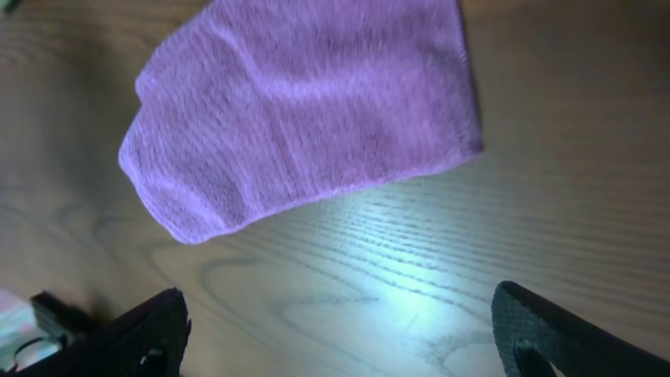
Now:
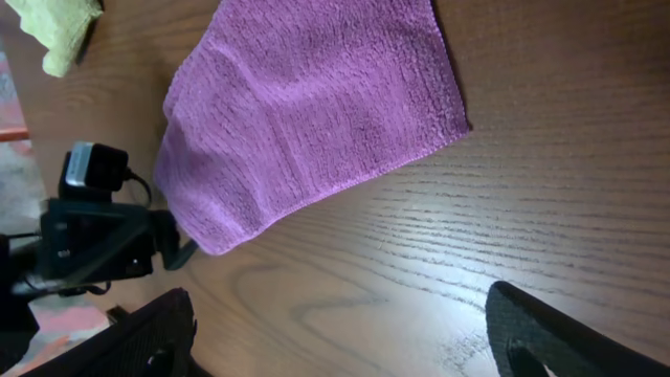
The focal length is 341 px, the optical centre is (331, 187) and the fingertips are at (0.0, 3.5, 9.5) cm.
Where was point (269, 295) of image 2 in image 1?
[245, 289]
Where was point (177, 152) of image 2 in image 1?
[155, 136]
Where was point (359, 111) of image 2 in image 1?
[372, 120]
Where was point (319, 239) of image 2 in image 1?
[309, 238]
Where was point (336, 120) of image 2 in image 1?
[345, 125]
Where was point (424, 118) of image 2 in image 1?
[444, 138]
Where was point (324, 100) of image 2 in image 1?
[333, 103]
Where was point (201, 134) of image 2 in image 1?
[187, 121]
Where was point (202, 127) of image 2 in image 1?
[189, 113]
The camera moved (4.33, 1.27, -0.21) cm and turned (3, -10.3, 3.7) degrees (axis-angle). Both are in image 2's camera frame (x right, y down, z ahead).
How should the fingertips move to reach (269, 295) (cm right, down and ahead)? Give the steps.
In image 1: (245, 289)
Lens distortion: small
Corrected for the turn = (245, 289) rotated by (-3, 10.3, -3.7) degrees = (314, 309)
Parallax in x = 314 − 269 = 45 px
Pixels from centre = 314 − 331 = -17 px
Depth = (focal length × move right − pixels from centre × move ahead) ÷ parallax = (341 × 4.33 − (-17) × (-0.21)) ÷ 45 = (1476.53 − 3.57) ÷ 45 = 1472.96 ÷ 45 = 32.7 cm
Right of the camera ≈ -6.1 cm
Down from the camera ≈ 10.5 cm
Offset = (right, down, depth) − fingertips = (-6.1, 10.5, 32.7) − (0.0, 3.5, 9.5) = (-6.1, 7.0, 23.2) cm
Is that point where the fingertips would close? no
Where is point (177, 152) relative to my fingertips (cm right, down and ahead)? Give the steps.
In image 1: (155, 136)
Lens distortion: small
Corrected for the turn = (155, 136) rotated by (-3, 10.3, -3.7) degrees = (225, 166)
Parallax in x = 225 − 177 = 48 px
Pixels from centre = 225 − 331 = -106 px
Depth = (focal length × move right − pixels from centre × move ahead) ÷ parallax = (341 × 4.33 − (-106) × (-0.21)) ÷ 48 = (1476.53 − 22.26) ÷ 48 = 1454.27 ÷ 48 = 30.3 cm
Right of the camera ≈ -13.9 cm
Down from the camera ≈ -3.1 cm
Offset = (right, down, depth) − fingertips = (-13.9, -3.1, 30.3) − (0.0, 3.5, 9.5) = (-13.9, -6.6, 20.8) cm
Is that point where the fingertips would close? no
